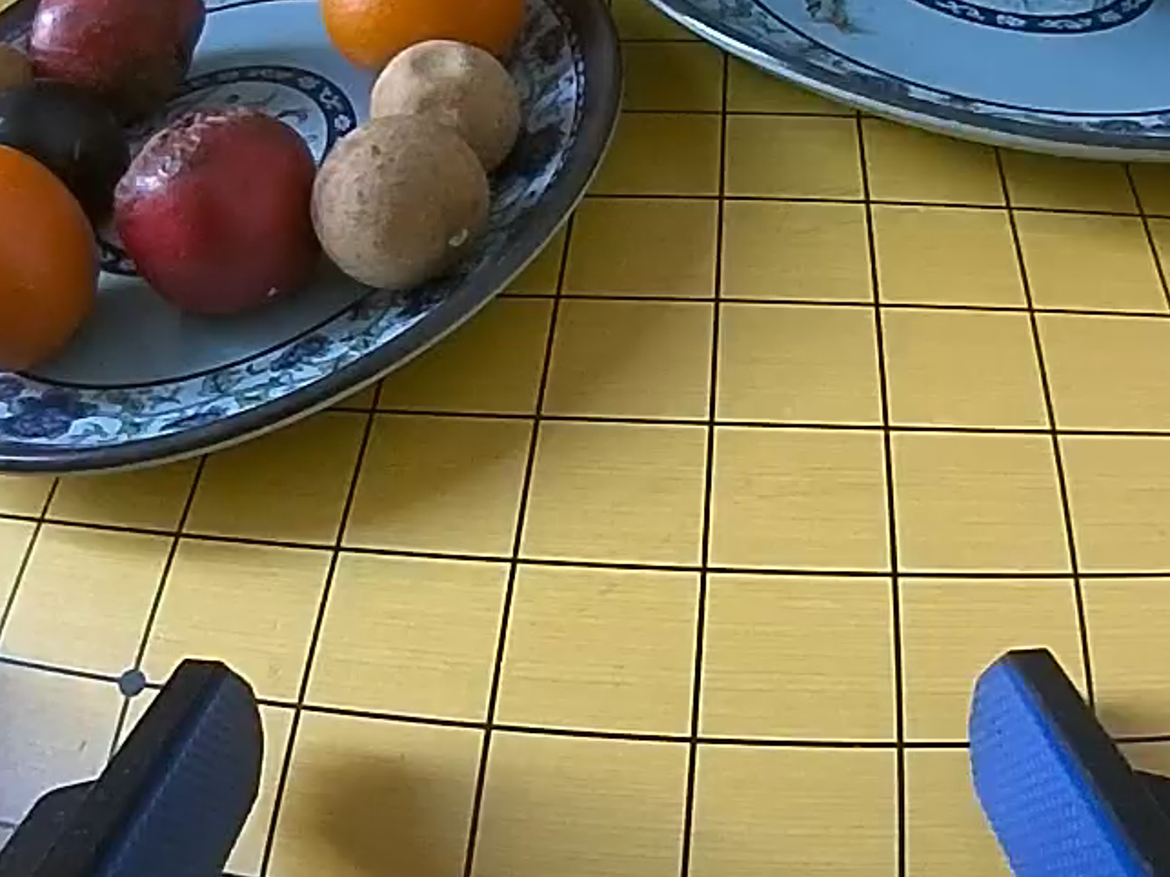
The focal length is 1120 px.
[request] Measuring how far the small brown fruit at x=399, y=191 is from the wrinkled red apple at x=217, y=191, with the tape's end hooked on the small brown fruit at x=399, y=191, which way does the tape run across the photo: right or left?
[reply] left
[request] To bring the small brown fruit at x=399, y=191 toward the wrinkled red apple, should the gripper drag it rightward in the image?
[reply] no
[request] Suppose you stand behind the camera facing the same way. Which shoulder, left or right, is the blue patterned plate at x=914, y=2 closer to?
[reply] right
